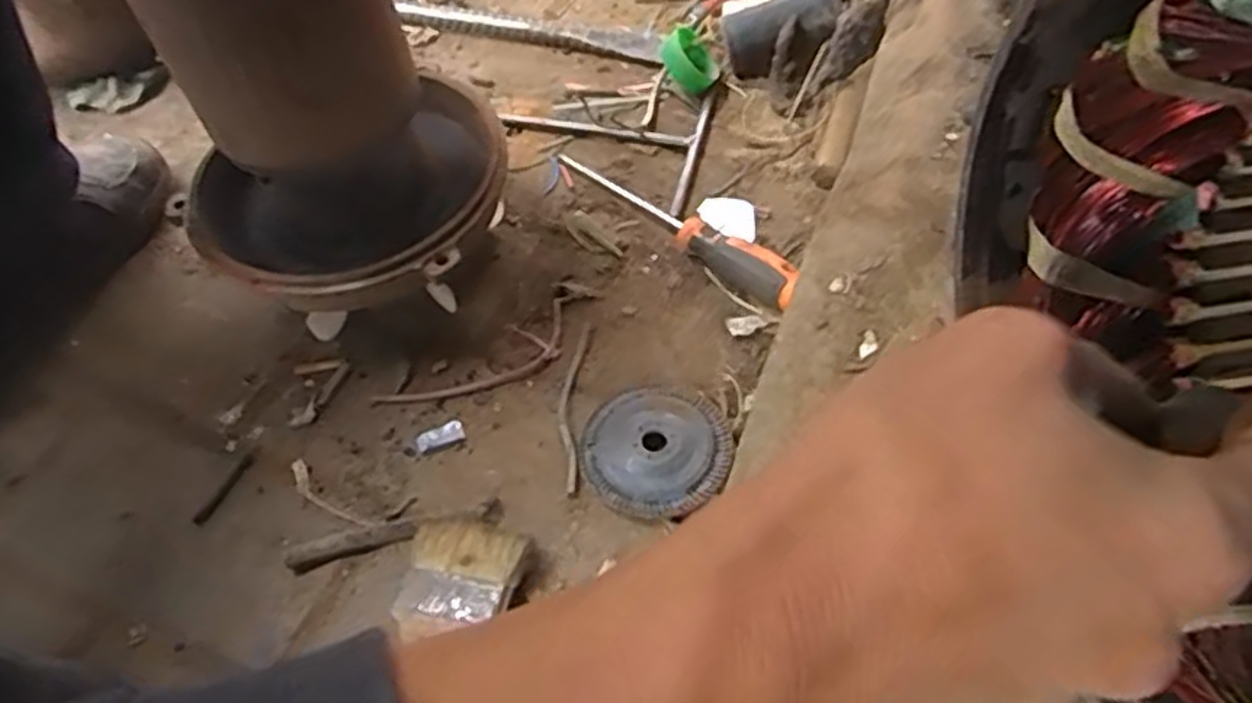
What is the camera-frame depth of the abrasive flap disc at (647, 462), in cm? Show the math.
Edge pixels: (579, 453), (734, 453)
True size across the line of sight ≈ 9.8 cm
Size in the image = 734 − 579 = 155 px
Focal length ≈ 840 px
Depth = focal length × true size / size in the image = 840 × 9.8 / 155 = 53.1 cm
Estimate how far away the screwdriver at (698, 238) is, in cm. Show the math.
Edge pixels: (557, 162), (796, 281)
True size across the line of sight ≈ 20.2 cm
Size in the image = √((796 − 557)² + (281 − 162)²) = 267 px
Depth = focal length × true size / size in the image = 840 × 20.2 / 267 = 63.6 cm
